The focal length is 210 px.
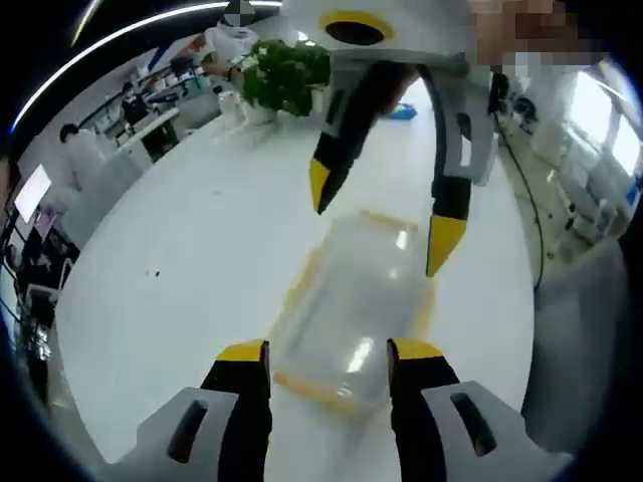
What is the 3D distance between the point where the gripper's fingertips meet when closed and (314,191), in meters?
0.104

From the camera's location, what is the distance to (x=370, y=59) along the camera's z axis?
9.2cm

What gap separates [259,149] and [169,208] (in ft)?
0.908

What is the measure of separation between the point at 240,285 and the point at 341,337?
0.484 feet

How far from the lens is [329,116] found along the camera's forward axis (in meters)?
0.133

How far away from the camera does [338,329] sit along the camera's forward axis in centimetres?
22.1

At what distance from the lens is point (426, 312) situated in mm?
220

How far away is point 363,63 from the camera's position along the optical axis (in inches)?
3.78

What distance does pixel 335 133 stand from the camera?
0.445 feet

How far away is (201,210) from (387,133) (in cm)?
48.3

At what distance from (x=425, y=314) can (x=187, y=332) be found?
12.09 inches

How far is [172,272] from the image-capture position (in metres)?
0.288

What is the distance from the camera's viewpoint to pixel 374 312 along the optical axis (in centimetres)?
22.9

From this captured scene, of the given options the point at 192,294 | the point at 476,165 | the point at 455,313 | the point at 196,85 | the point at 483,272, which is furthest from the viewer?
the point at 196,85

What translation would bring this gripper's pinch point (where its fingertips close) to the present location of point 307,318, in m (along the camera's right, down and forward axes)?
(-0.020, 0.038, 0.108)

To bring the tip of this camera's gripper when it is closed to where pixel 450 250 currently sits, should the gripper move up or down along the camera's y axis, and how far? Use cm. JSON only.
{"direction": "up", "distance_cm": 4.5}

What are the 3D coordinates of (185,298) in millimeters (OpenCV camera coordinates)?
(-211, 86, 257)

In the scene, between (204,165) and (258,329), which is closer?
(258,329)

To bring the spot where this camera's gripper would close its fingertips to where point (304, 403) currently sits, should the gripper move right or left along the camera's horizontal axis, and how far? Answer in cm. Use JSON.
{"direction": "left", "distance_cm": 2.1}

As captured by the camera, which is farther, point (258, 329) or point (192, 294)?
point (192, 294)

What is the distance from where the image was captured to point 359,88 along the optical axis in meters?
0.109

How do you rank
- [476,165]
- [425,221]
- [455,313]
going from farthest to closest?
1. [425,221]
2. [455,313]
3. [476,165]

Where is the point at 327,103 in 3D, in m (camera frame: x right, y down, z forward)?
(-0.001, -0.097, 0.129)

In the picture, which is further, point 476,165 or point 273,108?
point 273,108

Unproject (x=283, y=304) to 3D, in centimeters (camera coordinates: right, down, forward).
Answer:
(-5.3, 7.7, 24.5)

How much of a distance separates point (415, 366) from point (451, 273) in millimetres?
215

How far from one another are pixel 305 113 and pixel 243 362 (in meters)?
0.595
